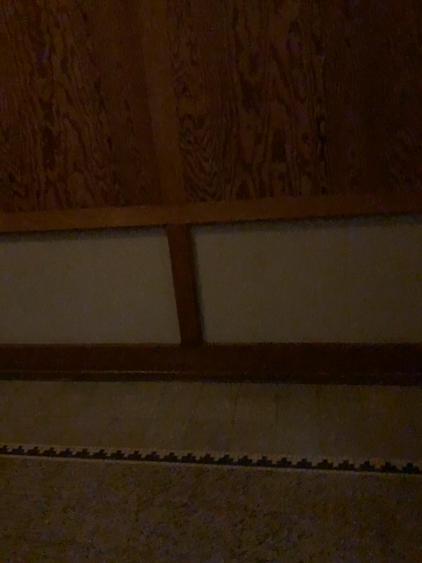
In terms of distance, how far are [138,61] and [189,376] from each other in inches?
61.9

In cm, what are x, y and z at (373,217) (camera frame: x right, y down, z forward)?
(74, -26, 212)

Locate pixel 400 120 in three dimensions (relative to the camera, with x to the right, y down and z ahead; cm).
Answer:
(79, -64, 194)

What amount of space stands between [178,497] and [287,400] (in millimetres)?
766

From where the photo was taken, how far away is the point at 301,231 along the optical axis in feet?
7.25

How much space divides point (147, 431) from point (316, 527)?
88 cm

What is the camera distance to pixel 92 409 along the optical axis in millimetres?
2393

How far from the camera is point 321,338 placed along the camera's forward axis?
2385mm

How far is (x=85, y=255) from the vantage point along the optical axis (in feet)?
8.03

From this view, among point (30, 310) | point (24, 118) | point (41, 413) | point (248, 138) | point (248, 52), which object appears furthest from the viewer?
point (30, 310)

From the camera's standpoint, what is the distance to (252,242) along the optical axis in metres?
2.27

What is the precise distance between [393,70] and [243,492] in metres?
1.76

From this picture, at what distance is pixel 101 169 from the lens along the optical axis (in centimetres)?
223

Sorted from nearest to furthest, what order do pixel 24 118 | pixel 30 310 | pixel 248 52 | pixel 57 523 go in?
pixel 57 523
pixel 248 52
pixel 24 118
pixel 30 310

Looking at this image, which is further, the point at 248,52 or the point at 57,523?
the point at 248,52

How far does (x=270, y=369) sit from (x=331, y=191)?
967 millimetres

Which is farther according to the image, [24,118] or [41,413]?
[41,413]

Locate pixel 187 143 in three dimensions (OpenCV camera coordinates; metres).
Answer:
(-0.11, -0.60, 2.12)

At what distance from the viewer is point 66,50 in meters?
2.06

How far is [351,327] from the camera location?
7.66 ft

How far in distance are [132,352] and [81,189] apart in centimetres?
91

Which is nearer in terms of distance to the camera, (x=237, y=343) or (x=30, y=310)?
(x=237, y=343)

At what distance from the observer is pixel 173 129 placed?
211cm
